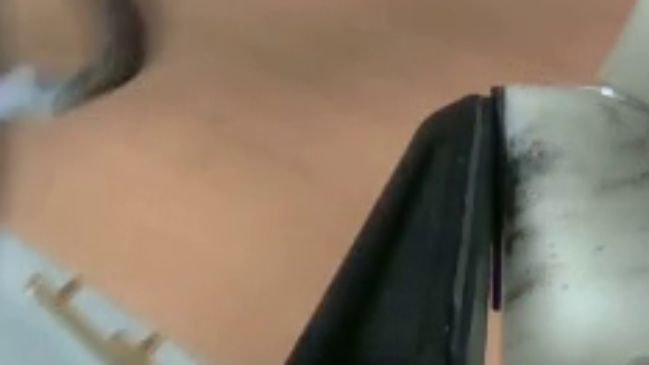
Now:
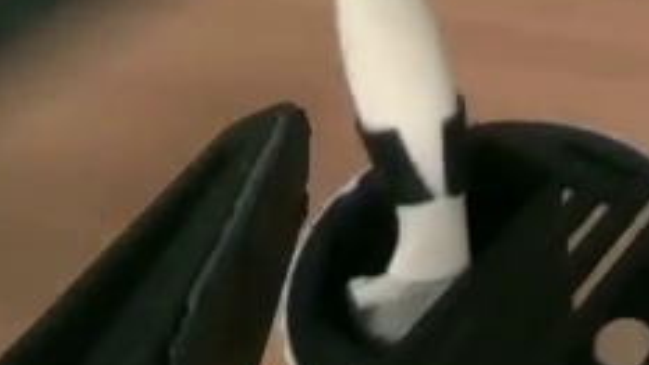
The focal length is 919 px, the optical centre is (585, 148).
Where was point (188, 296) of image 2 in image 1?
on the gripper
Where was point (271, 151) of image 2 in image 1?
on the gripper
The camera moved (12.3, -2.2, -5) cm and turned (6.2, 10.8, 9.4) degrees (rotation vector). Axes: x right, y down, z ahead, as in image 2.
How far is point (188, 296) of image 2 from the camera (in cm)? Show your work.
Same point in image 1: it moves with the camera, so can't triangulate
Depth ≈ 9.2 cm
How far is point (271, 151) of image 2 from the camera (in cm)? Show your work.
Same point in image 1: it moves with the camera, so can't triangulate
Depth ≈ 11.2 cm
